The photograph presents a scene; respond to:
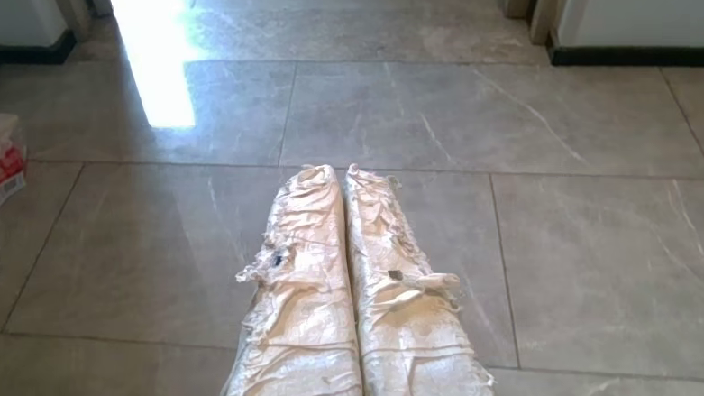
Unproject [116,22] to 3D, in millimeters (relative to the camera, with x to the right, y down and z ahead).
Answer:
(-641, -477, 1545)

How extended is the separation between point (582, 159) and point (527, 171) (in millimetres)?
115

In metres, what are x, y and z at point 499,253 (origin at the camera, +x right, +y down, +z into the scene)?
(0.244, 0.094, 1.007)

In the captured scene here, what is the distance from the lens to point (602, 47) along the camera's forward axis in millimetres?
1369

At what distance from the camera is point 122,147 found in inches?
46.85

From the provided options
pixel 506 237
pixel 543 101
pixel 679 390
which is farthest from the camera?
pixel 543 101

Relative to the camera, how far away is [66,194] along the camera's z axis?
1.09 metres

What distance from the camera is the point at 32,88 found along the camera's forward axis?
1.33 metres

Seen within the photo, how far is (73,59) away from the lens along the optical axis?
4.670 ft

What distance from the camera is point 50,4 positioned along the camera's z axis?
4.421 ft

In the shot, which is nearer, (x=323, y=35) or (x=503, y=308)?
(x=503, y=308)

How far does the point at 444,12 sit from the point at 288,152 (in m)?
0.66

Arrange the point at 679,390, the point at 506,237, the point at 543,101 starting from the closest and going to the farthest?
the point at 679,390
the point at 506,237
the point at 543,101

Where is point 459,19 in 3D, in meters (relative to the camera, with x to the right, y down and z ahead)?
(0.268, -0.454, 1.550)

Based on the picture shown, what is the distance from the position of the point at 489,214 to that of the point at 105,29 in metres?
1.12

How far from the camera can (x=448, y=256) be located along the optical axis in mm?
998

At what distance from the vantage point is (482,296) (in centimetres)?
94.3

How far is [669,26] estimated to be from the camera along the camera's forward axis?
1.33 m

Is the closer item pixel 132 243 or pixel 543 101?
pixel 132 243

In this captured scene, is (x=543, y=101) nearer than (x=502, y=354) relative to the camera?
No

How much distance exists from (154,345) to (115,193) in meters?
0.36

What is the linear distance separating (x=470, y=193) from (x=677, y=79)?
60.0 centimetres

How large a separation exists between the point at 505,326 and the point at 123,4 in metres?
1.35
